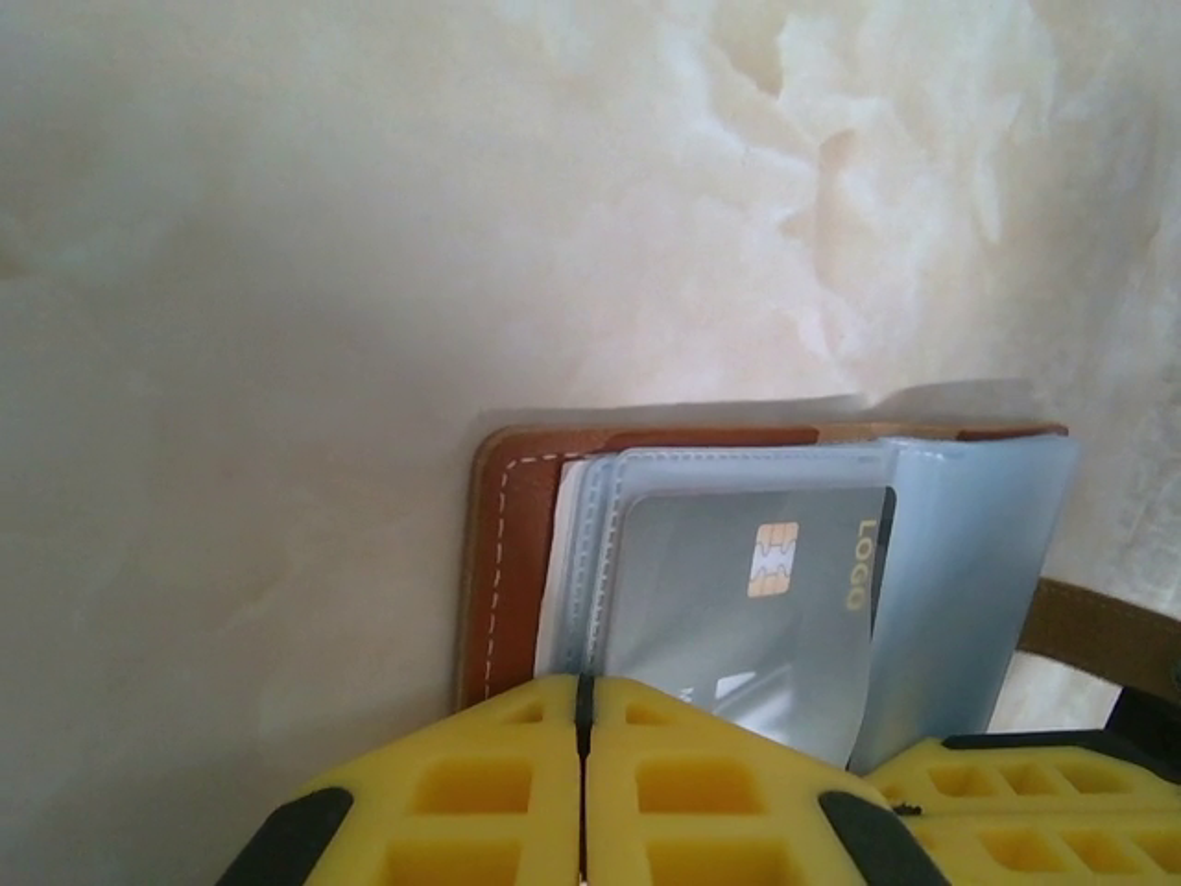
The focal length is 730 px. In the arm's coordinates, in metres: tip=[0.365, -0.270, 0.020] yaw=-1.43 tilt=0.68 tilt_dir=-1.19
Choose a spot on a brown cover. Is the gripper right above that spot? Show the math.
Brown cover: at (495, 554)
Spot straight below the gripper: (554, 689)
Offset right in the image ≈ -0.010 m
Offset up in the image ≈ 0.025 m
Image right, in the arm's axes = (cos(yaw), sin(yaw)) = (cos(-1.43), sin(-1.43)) = (0.140, -0.990)
Image up, in the arm's axes = (-sin(yaw), cos(yaw)) = (0.990, 0.140)
Move = offset right × image right + offset up × image up = -0.010 × (0.140, -0.990) + 0.025 × (0.990, 0.140) = (0.023, 0.013) m
New position = tip + move = (0.365, -0.270) + (0.023, 0.013) = (0.388, -0.257) m
Distance to move = √(0.023² + 0.013²) = 0.026 m
Lined up (within 0.02 m)? 0.026 ≥ 0.02, so no
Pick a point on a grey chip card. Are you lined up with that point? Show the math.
Grey chip card: at (748, 600)
Spot straight below the gripper: (554, 689)
Offset right in the image ≈ 0.029 m
Offset up in the image ≈ 0.008 m
Image right, in the arm's axes = (cos(yaw), sin(yaw)) = (cos(-1.43), sin(-1.43)) = (0.140, -0.990)
Image up, in the arm's axes = (-sin(yaw), cos(yaw)) = (0.990, 0.140)
Move = offset right × image right + offset up × image up = 0.029 × (0.140, -0.990) + 0.008 × (0.990, 0.140) = (0.012, -0.028) m
New position = tip + move = (0.365, -0.270) + (0.012, -0.028) = (0.377, -0.298) m
Distance to move = √(0.012² + (-0.028)²) = 0.030 m
Lined up (within 0.02 m)? 0.030 ≥ 0.02, so no
